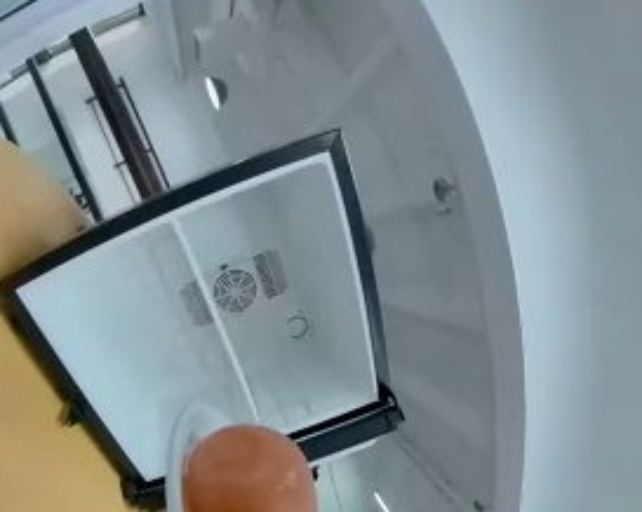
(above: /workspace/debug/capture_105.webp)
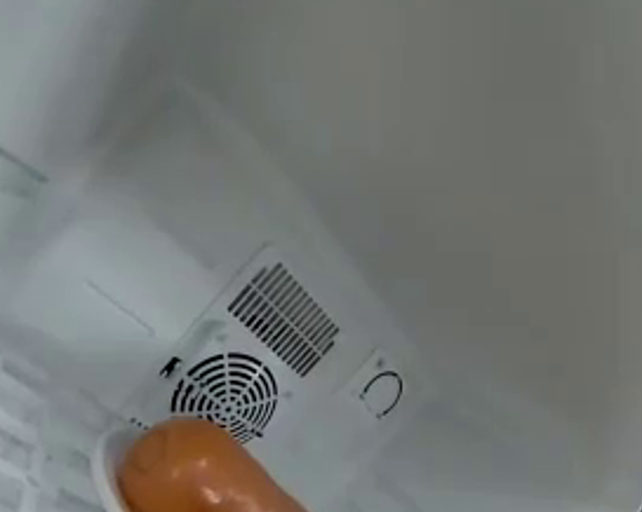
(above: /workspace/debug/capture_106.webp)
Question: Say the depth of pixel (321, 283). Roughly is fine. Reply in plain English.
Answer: Looks like 27 cm.

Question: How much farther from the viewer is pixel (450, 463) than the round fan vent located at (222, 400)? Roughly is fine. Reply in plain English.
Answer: That's about 6 cm.

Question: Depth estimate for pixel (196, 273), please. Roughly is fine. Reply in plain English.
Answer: I'd say 22 cm.

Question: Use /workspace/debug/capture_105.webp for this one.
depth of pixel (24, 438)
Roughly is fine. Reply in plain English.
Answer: I'd estimate 27 cm.

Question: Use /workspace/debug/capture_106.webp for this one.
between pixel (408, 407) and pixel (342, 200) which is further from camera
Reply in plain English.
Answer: Pixel (408, 407), I'd say.

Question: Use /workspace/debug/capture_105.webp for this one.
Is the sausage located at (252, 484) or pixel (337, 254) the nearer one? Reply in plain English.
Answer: The sausage located at (252, 484) sits closer.

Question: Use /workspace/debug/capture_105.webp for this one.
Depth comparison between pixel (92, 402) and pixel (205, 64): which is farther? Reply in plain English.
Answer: Farther: pixel (205, 64)

